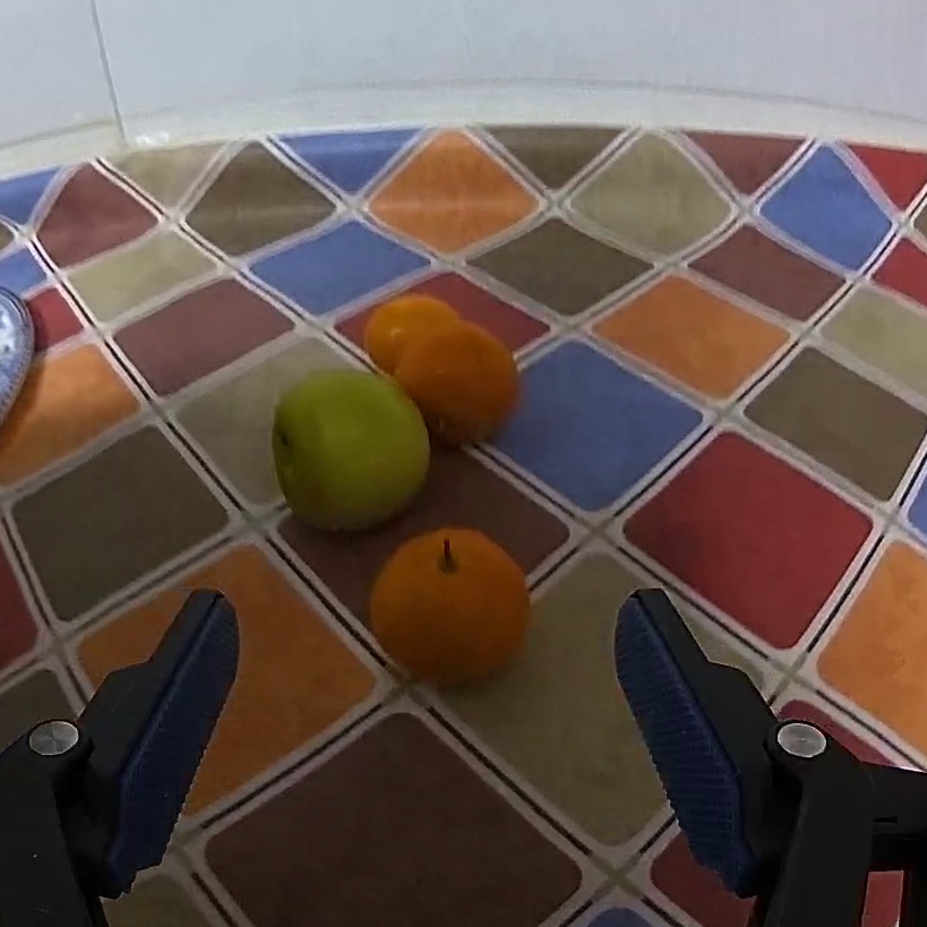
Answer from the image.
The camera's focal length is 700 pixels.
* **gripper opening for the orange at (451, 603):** 4.0 centimeters.
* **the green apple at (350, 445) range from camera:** 19.4 centimeters.
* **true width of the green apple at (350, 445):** 4.6 centimeters.
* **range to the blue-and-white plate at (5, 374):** 27.3 centimeters.
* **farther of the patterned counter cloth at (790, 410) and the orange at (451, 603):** The patterned counter cloth.
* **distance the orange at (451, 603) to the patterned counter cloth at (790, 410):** 16.7 centimeters.
